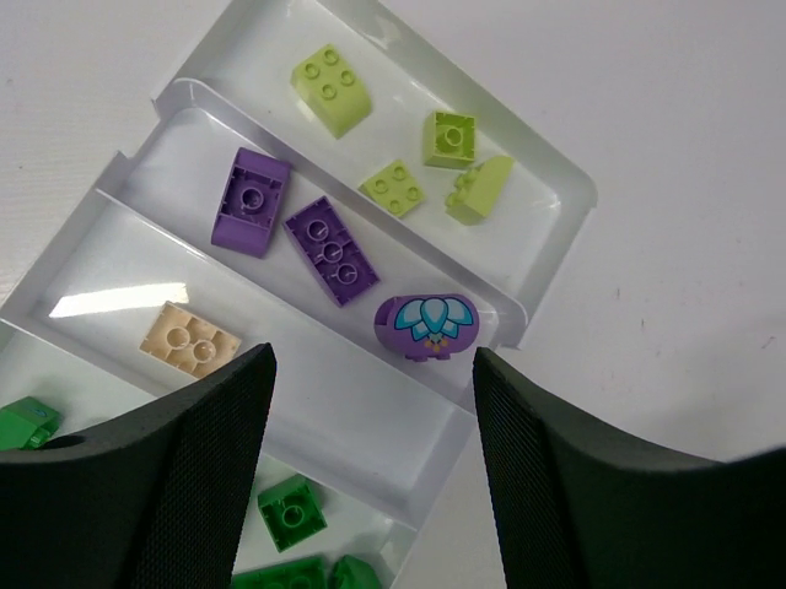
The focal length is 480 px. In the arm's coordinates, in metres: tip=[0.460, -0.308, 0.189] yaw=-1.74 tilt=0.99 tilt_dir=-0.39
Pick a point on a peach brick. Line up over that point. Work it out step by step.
Peach brick: pixel (188, 342)
Where the gripper would land: (301, 343)
Offset right in the picture ≈ -0.067 m
Offset up in the picture ≈ 0.000 m
Picture right, in the arm's axes = (cos(yaw), sin(yaw)) = (cos(-1.74), sin(-1.74)) = (-0.168, -0.986)
Picture up, in the arm's axes = (-sin(yaw), cos(yaw)) = (0.986, -0.168)
Move = offset right * picture right + offset up * picture up = -0.067 * (-0.168, -0.986) + 0.000 * (0.986, -0.168) = (0.011, 0.066) m
Goal = tip + move = (0.460, -0.308) + (0.011, 0.066) = (0.471, -0.242) m
Distance to move = sqrt(0.011^2 + 0.066^2) = 0.067 m
Already lined up (within 0.02 m)? 0.067 >= 0.02, so no
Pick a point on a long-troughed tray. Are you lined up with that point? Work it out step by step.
Long-troughed tray: pixel (559, 264)
Where the gripper would land: (301, 343)
Offset right in the picture ≈ 0.170 m
Offset up in the picture ≈ 0.055 m
Picture right, in the arm's axes = (cos(yaw), sin(yaw)) = (cos(-1.74), sin(-1.74)) = (-0.168, -0.986)
Picture up, in the arm's axes = (-sin(yaw), cos(yaw)) = (0.986, -0.168)
Move = offset right * picture right + offset up * picture up = 0.170 * (-0.168, -0.986) + 0.055 * (0.986, -0.168) = (0.026, -0.177) m
Goal = tip + move = (0.460, -0.308) + (0.026, -0.177) = (0.486, -0.485) m
Distance to move = sqrt(0.026^2 + (-0.177)^2) = 0.179 m
Lined up (within 0.02 m)? 0.179 >= 0.02, so no
